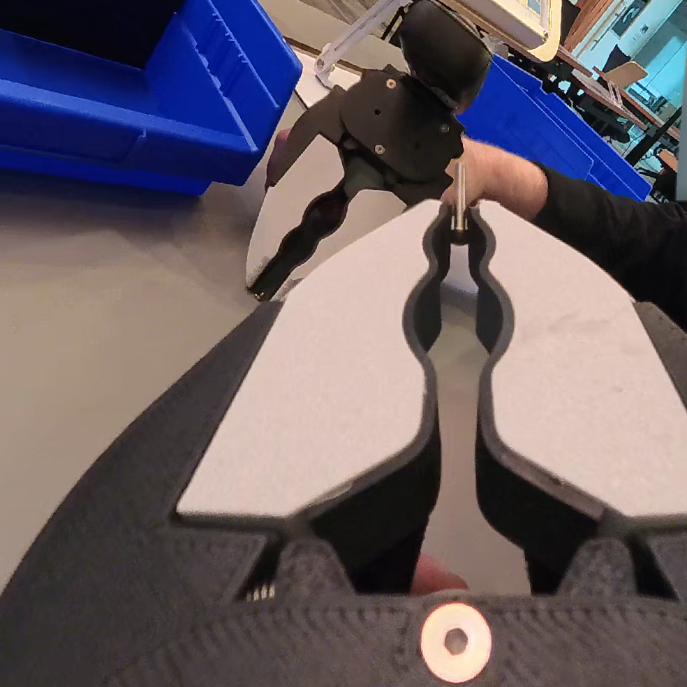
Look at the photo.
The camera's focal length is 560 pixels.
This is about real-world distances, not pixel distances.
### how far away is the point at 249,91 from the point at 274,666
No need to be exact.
32 centimeters

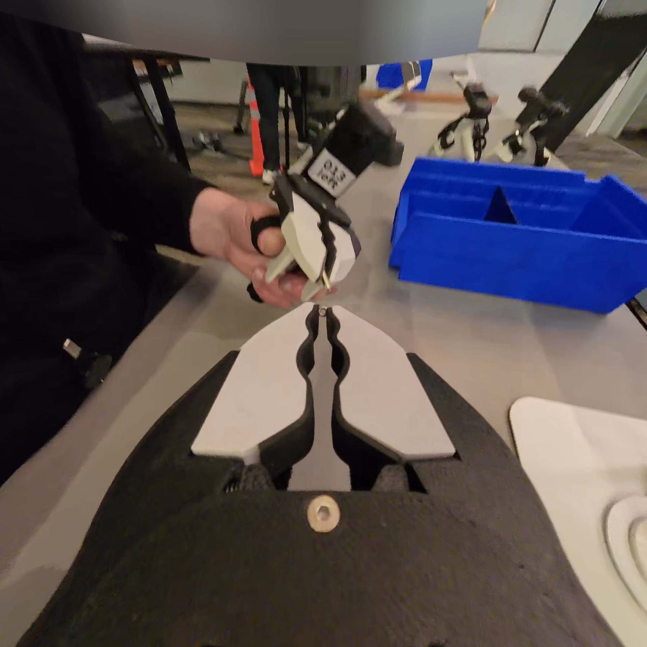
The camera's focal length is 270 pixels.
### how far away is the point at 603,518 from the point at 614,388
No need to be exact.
14 centimeters

